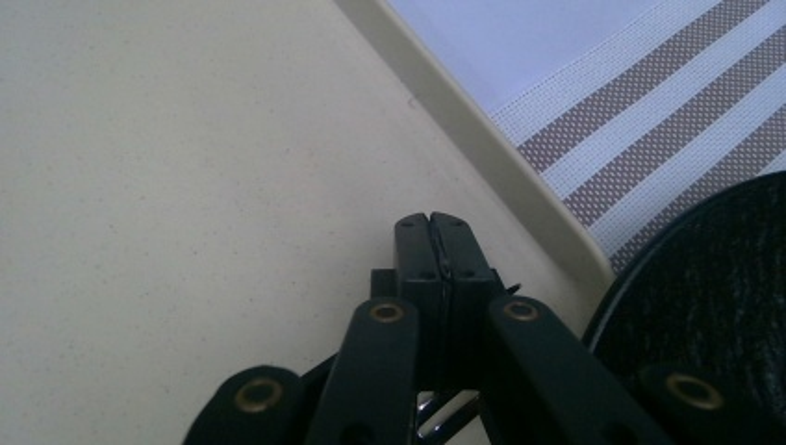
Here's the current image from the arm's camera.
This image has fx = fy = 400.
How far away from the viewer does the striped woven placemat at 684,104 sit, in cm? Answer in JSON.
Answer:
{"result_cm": 14.7}
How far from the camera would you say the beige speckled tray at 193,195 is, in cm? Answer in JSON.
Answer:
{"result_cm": 11.8}
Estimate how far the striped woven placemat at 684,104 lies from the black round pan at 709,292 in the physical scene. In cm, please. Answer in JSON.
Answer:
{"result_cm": 7.8}
